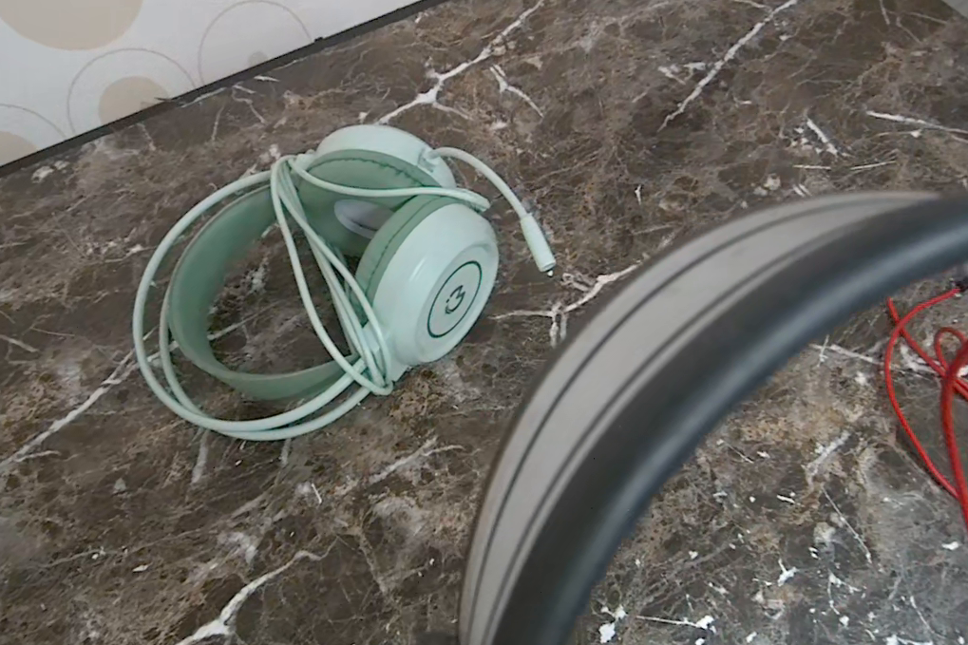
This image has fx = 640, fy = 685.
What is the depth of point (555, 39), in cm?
58.1
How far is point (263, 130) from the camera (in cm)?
52.2
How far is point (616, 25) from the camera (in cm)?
59.2
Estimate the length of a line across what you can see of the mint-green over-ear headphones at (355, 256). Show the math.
Real span ≈ 28.4 cm
Edge pixels: (153, 390), (489, 168)
Span in the image = √((489 − 153)² + (390 − 168)²) = 403 px
